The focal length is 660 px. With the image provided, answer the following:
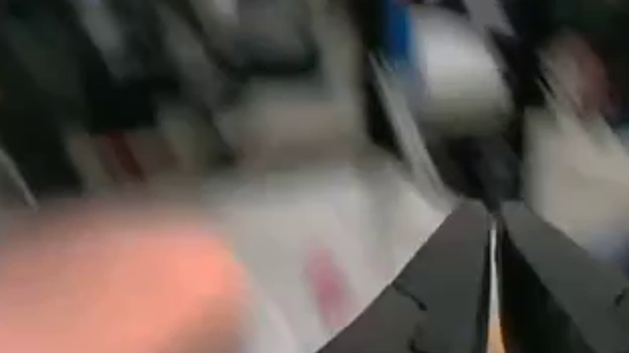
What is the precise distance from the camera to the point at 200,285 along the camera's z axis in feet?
1.901

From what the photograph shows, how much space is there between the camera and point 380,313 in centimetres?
6.9

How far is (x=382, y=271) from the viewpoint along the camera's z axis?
1.953ft

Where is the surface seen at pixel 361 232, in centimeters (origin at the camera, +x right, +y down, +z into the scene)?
(5.1, 5.7, 67.8)

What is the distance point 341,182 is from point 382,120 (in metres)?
0.098

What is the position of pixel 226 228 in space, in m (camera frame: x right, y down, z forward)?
(-0.087, 0.053, 0.720)

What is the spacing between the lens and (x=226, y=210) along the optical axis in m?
0.766

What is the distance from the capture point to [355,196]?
0.776m

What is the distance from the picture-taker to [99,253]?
25.78 inches

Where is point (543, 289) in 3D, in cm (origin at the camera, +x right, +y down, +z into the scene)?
(2.6, 1.3, 7.3)

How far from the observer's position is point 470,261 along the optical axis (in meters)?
0.080

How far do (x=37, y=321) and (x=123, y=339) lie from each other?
0.079 metres

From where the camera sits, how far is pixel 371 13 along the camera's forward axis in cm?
79.6

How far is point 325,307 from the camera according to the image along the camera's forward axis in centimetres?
54.0
